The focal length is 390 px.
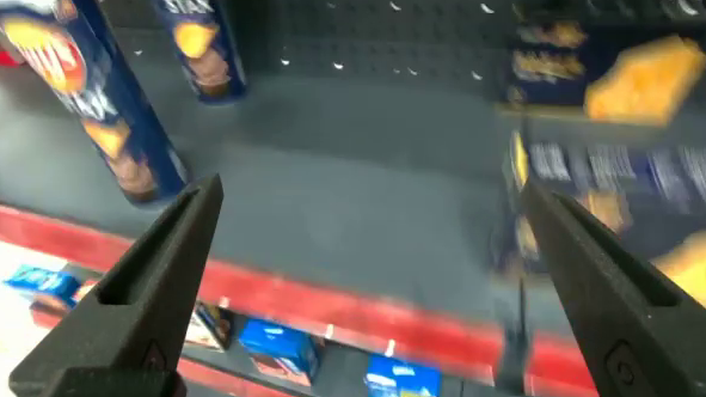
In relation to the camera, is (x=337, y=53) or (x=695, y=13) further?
(x=337, y=53)

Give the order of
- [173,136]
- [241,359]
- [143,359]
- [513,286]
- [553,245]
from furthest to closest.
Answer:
[241,359] > [173,136] > [513,286] > [553,245] > [143,359]

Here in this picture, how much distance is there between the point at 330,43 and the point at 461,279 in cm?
33.3

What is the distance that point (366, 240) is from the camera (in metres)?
0.333

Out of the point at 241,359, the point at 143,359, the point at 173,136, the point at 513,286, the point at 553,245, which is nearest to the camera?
the point at 143,359

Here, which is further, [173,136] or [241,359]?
[241,359]

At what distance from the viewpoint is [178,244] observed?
0.090m

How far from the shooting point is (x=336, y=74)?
1.638 ft

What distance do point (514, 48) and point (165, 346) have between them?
16.71 inches

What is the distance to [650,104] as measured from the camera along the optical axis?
0.394 metres

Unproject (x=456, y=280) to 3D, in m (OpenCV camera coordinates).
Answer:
(0.080, 0.063, 0.300)

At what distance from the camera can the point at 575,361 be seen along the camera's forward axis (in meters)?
0.259

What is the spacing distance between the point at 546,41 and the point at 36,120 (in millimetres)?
620

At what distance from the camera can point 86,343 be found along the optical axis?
0.066 m

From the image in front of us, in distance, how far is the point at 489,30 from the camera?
0.418 m

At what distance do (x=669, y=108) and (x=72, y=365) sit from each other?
0.506 m

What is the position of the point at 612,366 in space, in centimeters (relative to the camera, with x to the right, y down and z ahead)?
(5.4, 3.5, 8.1)

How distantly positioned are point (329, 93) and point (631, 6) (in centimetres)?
31.2

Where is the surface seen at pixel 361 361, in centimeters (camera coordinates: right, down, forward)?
(1.4, 27.3, 65.1)

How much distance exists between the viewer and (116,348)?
6.6cm

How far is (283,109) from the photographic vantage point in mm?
466

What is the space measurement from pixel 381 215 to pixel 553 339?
0.527 ft

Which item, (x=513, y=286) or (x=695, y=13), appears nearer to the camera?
(x=513, y=286)
